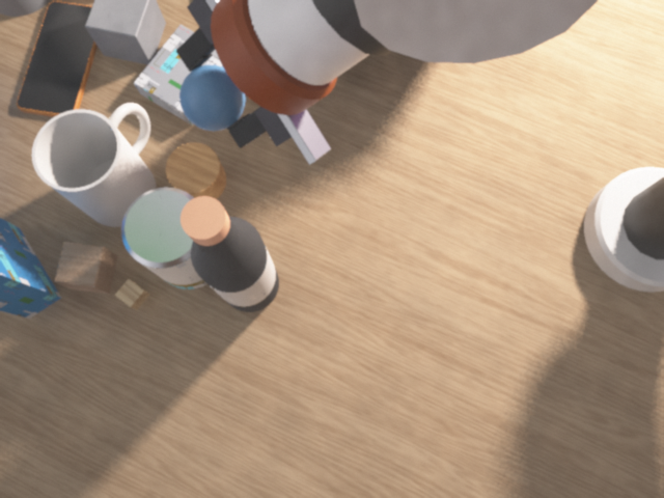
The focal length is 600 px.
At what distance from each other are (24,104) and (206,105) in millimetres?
418

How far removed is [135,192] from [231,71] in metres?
0.323

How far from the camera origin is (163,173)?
25.59 inches

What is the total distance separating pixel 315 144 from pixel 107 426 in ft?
1.299

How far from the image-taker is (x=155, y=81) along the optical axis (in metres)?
0.649

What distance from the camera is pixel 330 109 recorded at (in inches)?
26.31

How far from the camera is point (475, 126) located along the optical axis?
0.663 m

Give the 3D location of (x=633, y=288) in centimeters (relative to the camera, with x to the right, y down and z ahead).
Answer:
(31.0, 4.1, 61.2)

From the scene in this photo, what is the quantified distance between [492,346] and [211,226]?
33.9 cm

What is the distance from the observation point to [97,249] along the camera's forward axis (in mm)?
587

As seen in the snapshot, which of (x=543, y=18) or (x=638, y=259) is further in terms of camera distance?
(x=638, y=259)

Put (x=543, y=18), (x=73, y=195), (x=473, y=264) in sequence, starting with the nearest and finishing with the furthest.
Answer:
(x=543, y=18)
(x=73, y=195)
(x=473, y=264)

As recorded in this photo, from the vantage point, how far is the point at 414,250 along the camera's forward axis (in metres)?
0.628

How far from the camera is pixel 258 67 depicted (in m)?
0.297

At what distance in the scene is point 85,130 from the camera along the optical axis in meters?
0.579

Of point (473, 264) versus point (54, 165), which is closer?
point (54, 165)

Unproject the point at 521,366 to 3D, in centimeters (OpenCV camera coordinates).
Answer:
(19.0, 11.8, 59.8)
